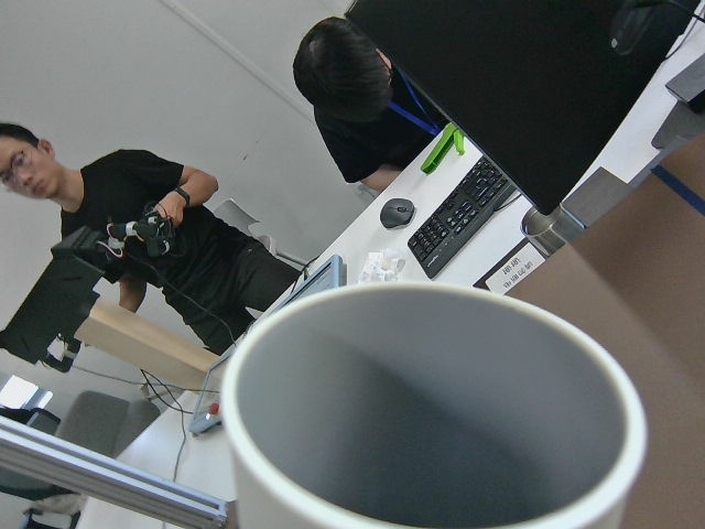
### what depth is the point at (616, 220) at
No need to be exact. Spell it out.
Five hundred thirty-eight millimetres.

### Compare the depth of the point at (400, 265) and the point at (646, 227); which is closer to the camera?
The point at (646, 227).

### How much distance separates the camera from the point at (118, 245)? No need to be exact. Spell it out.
One thousand two hundred eighty-five millimetres.

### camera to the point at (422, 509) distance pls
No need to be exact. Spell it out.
One hundred sixty-two millimetres.

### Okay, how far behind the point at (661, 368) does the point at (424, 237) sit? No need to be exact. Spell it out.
Five hundred fifty-nine millimetres.

